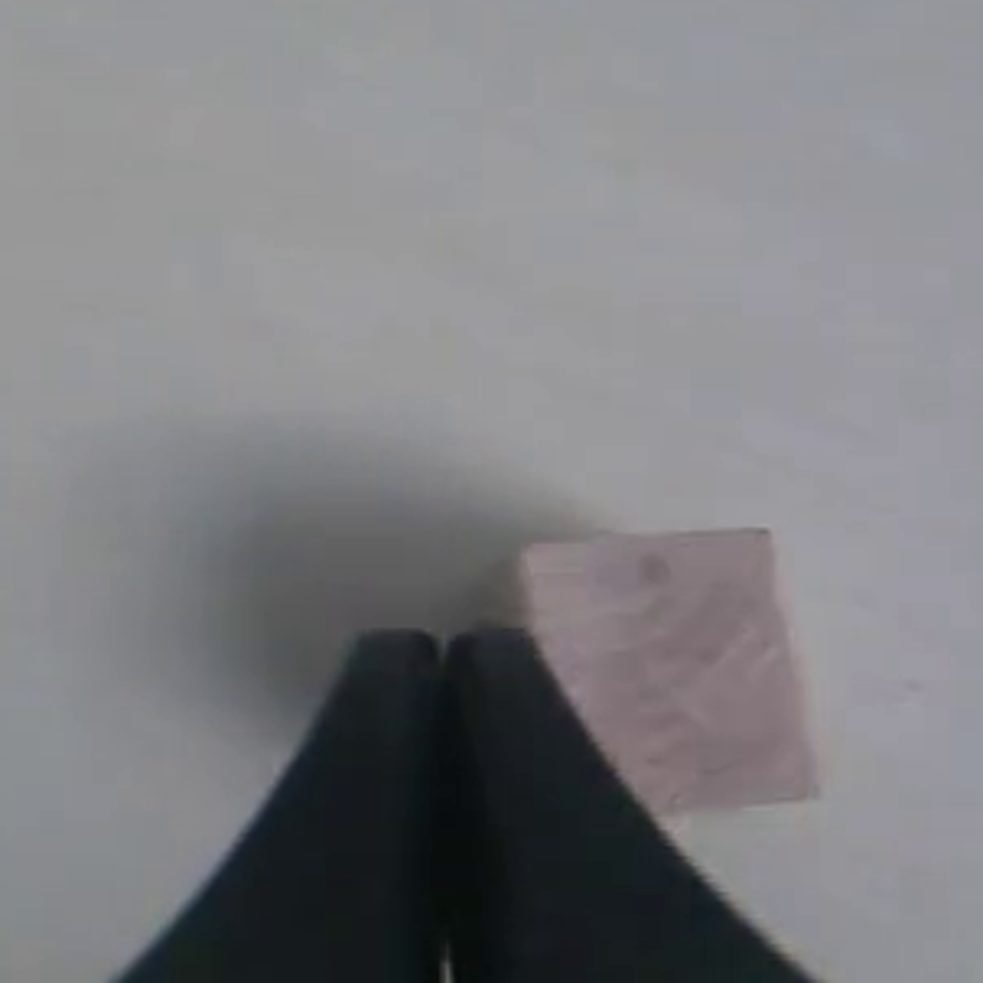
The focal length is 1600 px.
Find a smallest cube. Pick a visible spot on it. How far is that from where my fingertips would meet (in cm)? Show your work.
Where the fingertips would meet: pixel (444, 757), depth ≈ 12.0 cm
Smallest cube: pixel (665, 636), depth ≈ 23.3 cm
Ahead = object depth − fingertip depth = 23.3 − 12.0 = 11.3 cm
Right of the fingertips ≈ 3.4 cm
Down from the fingertips ≈ 1.4 cm
Distance = √(ahead² + right² + down²) = √(11.3² + 3.4² + 1.4²) = 11.9 cm
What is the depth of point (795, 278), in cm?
29.8
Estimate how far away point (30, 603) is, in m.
0.264
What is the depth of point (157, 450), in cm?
27.4
